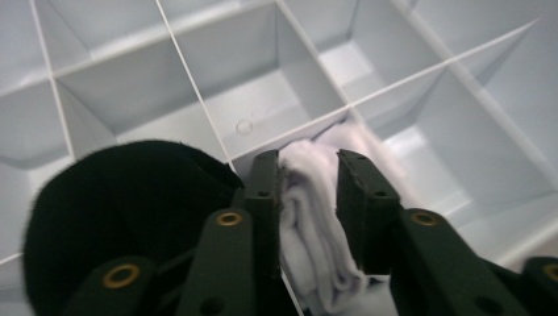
Give the depth of the folded white sock at <309, 217> relative to the camera.
(A) 31.6 centimeters
(B) 57.0 centimeters
(C) 9.7 centimeters
(D) 17.5 centimeters
-> (C)
Using depth, how far is the folded white sock at <309, 217> from the rolled black sock at <124, 203>?
(A) 68.8 centimeters
(B) 14.4 centimeters
(C) 6.6 centimeters
(D) 31.5 centimeters
-> (C)
I'd like to know which is nearer the camera: the spot at pixel <337, 66> or the rolled black sock at <124, 203>.
(A) the spot at pixel <337, 66>
(B) the rolled black sock at <124, 203>
-> (B)
Who is nearer to the camera, the spot at pixel <275, 117> or the spot at pixel <266, 232>?
(A) the spot at pixel <275, 117>
(B) the spot at pixel <266, 232>
-> (B)
What's the distance to the spot at pixel <370, 121> from the camera position?
(A) 33.4 centimeters
(B) 16.6 centimeters
(C) 8.2 centimeters
(D) 67.2 centimeters
-> (B)
Estimate, in the real 3D scene, the distance from the spot at pixel <370, 121> to the spot at pixel <275, 117>.
(A) 6.2 centimeters
(B) 2.8 centimeters
-> (A)
Distance from camera: which is greater, the spot at pixel <307, 289> or the spot at pixel <188, 44>?
(A) the spot at pixel <307, 289>
(B) the spot at pixel <188, 44>
-> (B)
Where along the depth axis is the spot at pixel <123, 65>, counting from the camera?
(A) 23.3 centimeters
(B) 15.0 centimeters
(C) 36.2 centimeters
-> (B)
